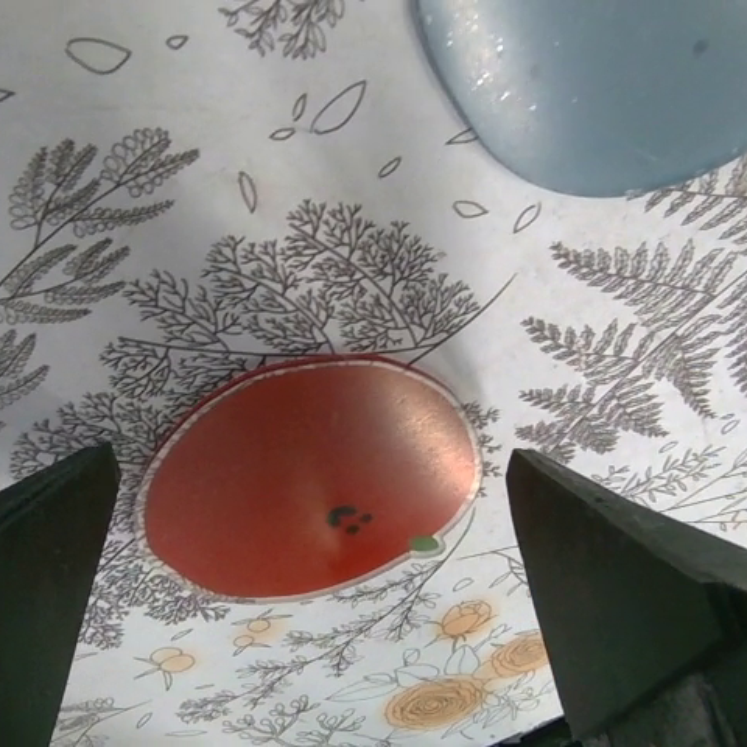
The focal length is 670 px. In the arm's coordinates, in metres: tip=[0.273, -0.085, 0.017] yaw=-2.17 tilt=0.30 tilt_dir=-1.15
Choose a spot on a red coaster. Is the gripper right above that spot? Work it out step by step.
Red coaster: at (310, 475)
Spot straight below the gripper: (306, 451)
Error right in the picture ≈ 0.001 m
Error up in the picture ≈ -0.007 m
Picture right, in the arm's axes = (cos(yaw), sin(yaw)) = (cos(-2.17), sin(-2.17)) = (-0.564, -0.826)
Picture up, in the arm's axes = (-sin(yaw), cos(yaw)) = (0.826, -0.564)
Move = error right × picture right + error up × picture up = 0.001 × (-0.564, -0.826) + (-0.007) × (0.826, -0.564) = (-0.006, 0.003) m
New position = tip + move = (0.273, -0.085) + (-0.006, 0.003) = (0.267, -0.082) m
Length of the move = √((-0.006)² + 0.003²) = 0.007 m
Lined up (within 0.02 m)? 0.007 < 0.02, so yes
